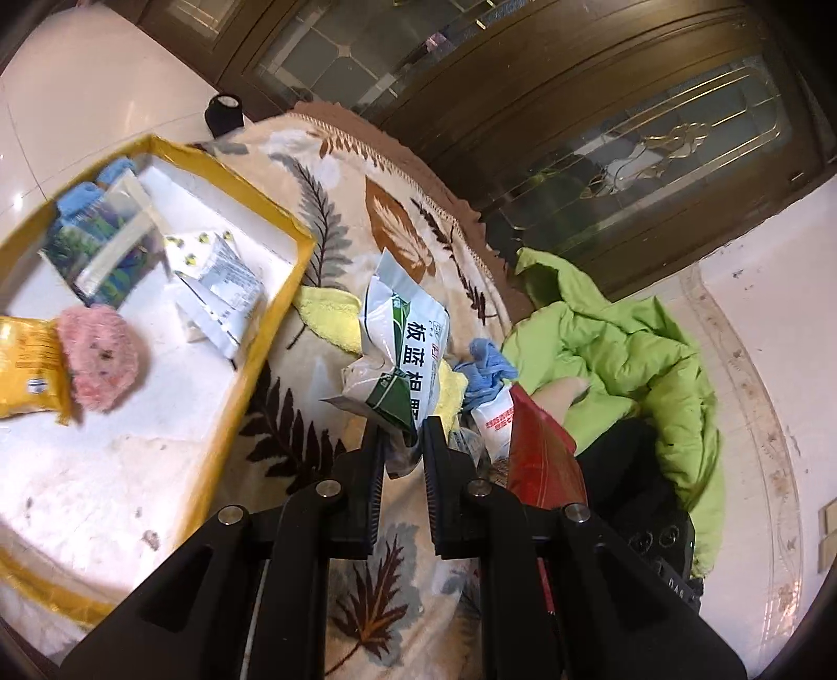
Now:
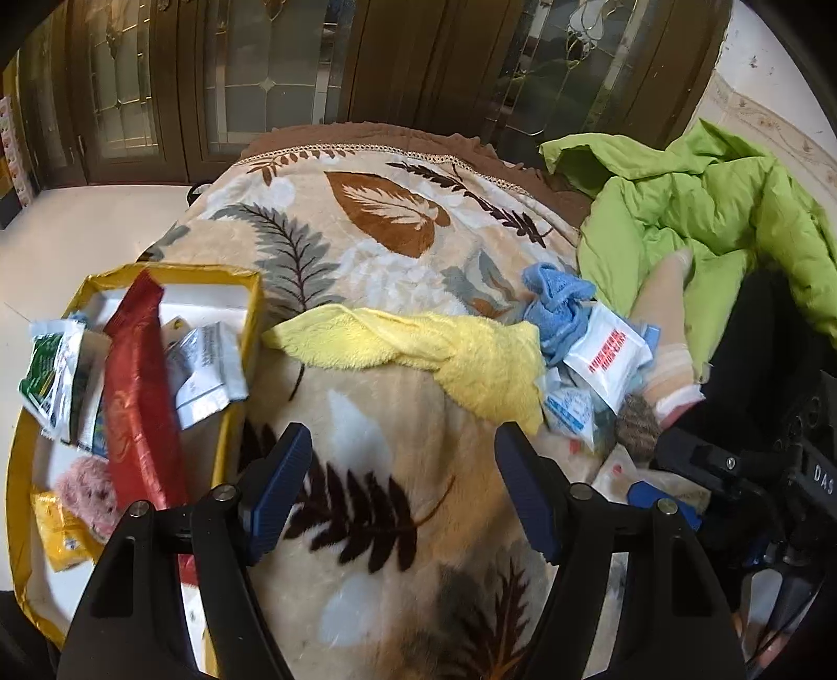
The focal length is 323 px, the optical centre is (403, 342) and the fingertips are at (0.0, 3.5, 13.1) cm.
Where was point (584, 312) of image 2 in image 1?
[500, 386]
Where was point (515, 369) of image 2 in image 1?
[448, 401]
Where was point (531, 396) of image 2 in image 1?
[449, 423]
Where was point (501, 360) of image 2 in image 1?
[443, 391]
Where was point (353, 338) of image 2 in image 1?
[350, 326]
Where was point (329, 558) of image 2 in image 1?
[279, 487]
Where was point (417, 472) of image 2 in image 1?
[357, 444]
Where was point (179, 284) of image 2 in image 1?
[240, 203]
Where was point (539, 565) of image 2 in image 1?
[413, 548]
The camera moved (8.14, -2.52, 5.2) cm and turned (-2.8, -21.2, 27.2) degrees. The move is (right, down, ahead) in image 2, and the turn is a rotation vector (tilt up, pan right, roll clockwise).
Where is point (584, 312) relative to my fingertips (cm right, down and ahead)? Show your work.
Same point in image 1: (500, 386)
Lens distortion: too large to triangulate
Estimated depth: about 23.9 cm
Right of the camera: about 15.2 cm
Down from the camera: about -2.6 cm
Offset = (right, down, depth) - fingertips = (15.2, -2.6, 23.9) - (0.0, 3.5, 13.1) = (15.2, -6.1, 10.8) cm
Between the fingers? no
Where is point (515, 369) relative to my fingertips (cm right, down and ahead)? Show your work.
Same point in image 1: (448, 401)
Lens distortion: small
With the camera's turn undone = (448, 401) rotated by (2.8, 21.2, -27.2) degrees = (600, 331)
Disparity in x = 600 - 515 = 85 px
Pixels from centre = 600 - 403 = 197 px
Depth = (focal length * move right - pixels from centre * move ahead) / disparity = (323 * 8.14 - 197 * 5.2) / 85 = (2629.22 - 1024.4) / 85 = 1604.82 / 85 = 18.9 cm
Right of the camera: about 6.8 cm
Down from the camera: about 1.6 cm
Offset = (right, down, depth) - fingertips = (6.8, 1.6, 18.9) - (0.0, 3.5, 13.1) = (6.8, -1.9, 5.8) cm
Between the fingers? no
